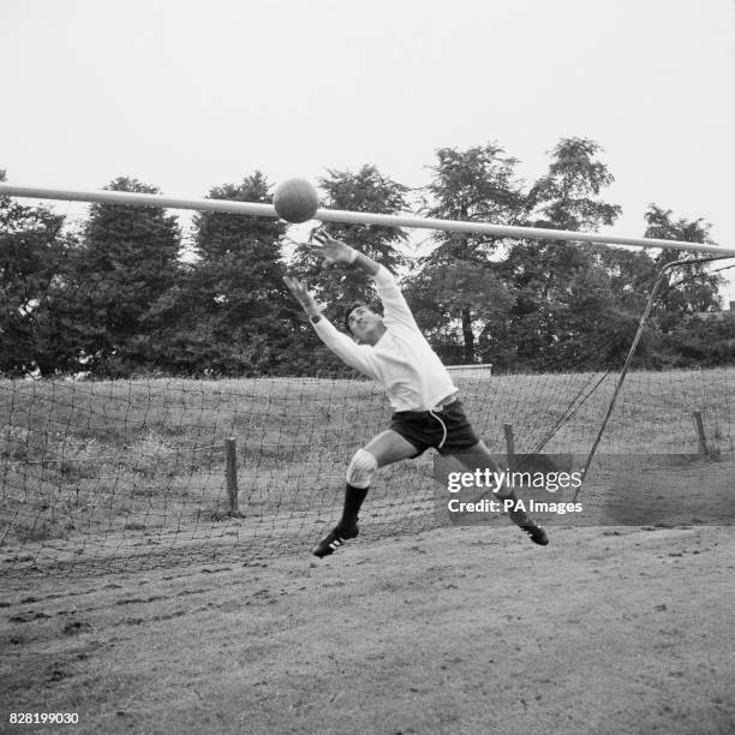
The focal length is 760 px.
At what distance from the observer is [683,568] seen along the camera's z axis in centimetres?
714

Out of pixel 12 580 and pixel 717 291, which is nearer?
pixel 12 580

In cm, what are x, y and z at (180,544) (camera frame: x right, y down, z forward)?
(-216, 205, 875)

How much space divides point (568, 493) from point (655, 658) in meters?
6.07

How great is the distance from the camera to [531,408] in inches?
651

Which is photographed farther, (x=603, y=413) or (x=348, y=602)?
(x=603, y=413)

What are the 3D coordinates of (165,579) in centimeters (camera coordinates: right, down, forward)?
(-201, 211, 751)

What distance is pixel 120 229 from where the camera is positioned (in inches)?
1016

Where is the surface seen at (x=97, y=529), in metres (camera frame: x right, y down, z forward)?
(-3.61, 2.16, 10.12)

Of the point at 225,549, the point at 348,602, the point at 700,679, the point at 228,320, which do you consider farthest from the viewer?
the point at 228,320

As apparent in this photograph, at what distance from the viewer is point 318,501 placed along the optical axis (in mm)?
11797

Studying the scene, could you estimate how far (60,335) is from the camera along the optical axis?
24625 millimetres

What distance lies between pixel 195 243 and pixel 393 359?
22344 mm

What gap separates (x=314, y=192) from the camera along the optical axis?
4.04 meters

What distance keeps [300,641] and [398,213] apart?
17473 millimetres

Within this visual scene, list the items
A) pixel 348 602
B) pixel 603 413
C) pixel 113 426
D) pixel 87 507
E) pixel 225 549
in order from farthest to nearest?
1. pixel 603 413
2. pixel 113 426
3. pixel 87 507
4. pixel 225 549
5. pixel 348 602

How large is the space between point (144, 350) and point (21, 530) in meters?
15.2

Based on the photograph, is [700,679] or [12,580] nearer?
[700,679]

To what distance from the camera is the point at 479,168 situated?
27.7 meters

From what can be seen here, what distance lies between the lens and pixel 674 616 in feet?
19.0

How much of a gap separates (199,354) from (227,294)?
1.98m

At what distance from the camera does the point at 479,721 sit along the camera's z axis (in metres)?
4.31

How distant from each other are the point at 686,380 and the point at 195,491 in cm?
1323
